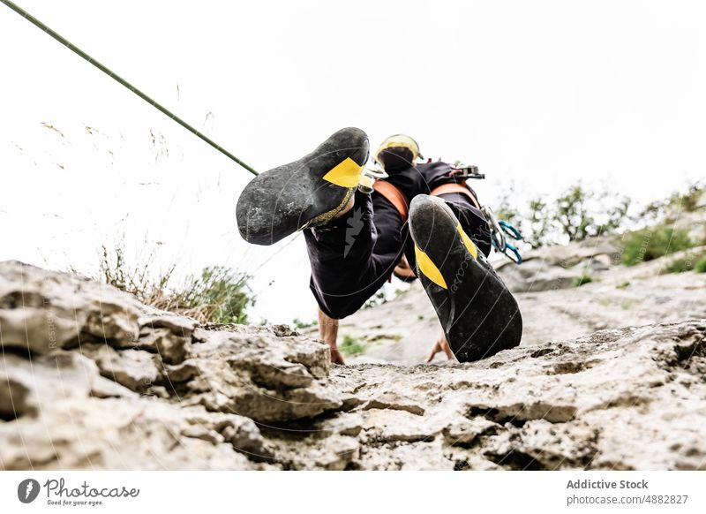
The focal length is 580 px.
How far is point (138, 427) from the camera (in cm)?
53.8
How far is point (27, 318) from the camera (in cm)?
53.9
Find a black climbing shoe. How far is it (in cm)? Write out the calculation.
Pixel: (461, 283)
Endpoints: (416, 196), (496, 351)
Size in the image = sqrt((496 - 416)^2 + (351 - 196)^2) = 174 px
Real size: about 28.3 cm
Distance from the camera = focal length * real size / size in the image = 580 * 28.3 / 174 = 94.3 cm
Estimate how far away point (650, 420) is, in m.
0.611
